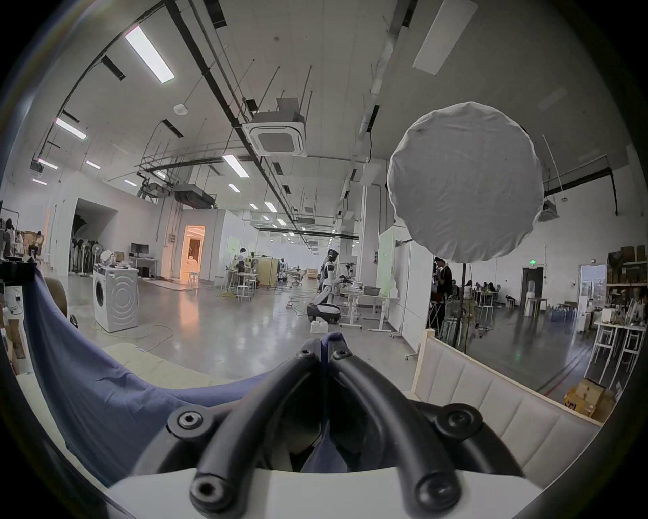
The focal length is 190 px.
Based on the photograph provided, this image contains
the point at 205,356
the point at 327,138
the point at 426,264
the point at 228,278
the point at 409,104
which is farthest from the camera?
the point at 228,278

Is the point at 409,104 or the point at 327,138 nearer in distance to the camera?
the point at 409,104

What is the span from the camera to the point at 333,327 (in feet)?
11.860

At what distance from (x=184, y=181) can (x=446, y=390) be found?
8.516 m

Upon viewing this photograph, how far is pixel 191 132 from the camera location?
4278 millimetres

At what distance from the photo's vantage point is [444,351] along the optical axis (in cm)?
70.8

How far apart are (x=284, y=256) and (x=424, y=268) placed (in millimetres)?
5573

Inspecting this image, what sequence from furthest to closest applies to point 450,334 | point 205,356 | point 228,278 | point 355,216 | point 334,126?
1. point 355,216
2. point 228,278
3. point 334,126
4. point 450,334
5. point 205,356

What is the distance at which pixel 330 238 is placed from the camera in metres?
7.488

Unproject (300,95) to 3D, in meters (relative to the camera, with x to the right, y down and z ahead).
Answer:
(-0.576, -3.949, 3.466)

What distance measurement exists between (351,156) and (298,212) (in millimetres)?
3188

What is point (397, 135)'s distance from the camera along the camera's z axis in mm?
4333

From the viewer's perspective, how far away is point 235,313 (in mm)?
3824

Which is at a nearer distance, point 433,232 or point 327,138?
point 433,232

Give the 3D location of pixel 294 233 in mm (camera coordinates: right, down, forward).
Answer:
(-1166, -1025, 7322)

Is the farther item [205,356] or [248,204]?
[248,204]

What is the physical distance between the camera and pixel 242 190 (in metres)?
7.114

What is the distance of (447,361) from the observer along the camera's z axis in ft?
2.156

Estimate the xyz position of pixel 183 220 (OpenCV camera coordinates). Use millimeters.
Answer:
(-5564, -1548, 6133)

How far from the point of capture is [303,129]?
254.1 centimetres

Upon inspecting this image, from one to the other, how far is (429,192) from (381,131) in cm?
490.0

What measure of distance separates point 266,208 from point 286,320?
5.051 m

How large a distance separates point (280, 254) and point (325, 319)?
412.3cm
